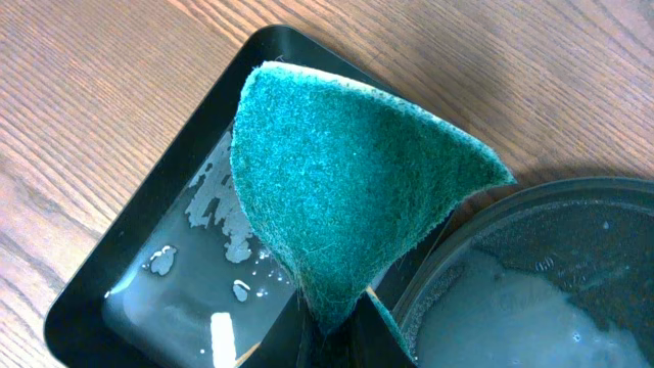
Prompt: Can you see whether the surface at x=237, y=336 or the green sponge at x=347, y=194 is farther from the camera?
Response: The surface at x=237, y=336.

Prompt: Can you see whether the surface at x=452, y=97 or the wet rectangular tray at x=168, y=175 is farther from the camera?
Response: The surface at x=452, y=97.

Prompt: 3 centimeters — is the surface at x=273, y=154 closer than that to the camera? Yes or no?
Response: No.

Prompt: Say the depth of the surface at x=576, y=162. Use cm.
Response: 27.2 centimeters.

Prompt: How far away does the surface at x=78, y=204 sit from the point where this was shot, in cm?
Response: 26.4 centimeters.

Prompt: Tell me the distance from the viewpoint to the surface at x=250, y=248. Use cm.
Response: 25.9 centimeters.

